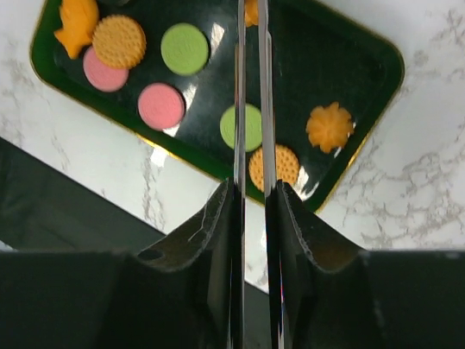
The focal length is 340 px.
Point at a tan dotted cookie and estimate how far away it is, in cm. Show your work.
Pixel: (118, 38)
Endpoints: (93, 40), (145, 43)
Size in pixels = sqrt((145 - 93)^2 + (43 - 40)^2) = 52 px
True size: about 4.8 cm
Depth = focal length * true size / size in pixels = 340 * 4.8 / 52 = 31.4 cm
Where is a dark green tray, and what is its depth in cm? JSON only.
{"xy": [329, 60], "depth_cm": 30.1}
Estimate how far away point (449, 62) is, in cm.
29.3
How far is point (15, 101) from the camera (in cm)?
35.5
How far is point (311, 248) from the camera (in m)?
0.08
